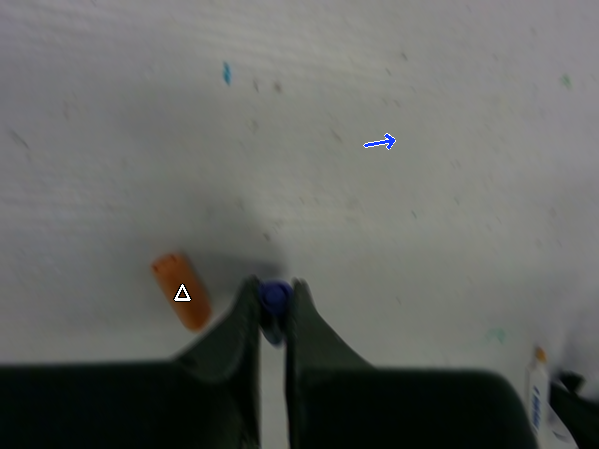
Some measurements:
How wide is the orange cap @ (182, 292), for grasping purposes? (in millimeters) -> 15
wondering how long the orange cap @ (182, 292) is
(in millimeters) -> 33
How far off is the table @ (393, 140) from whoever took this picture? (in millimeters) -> 154
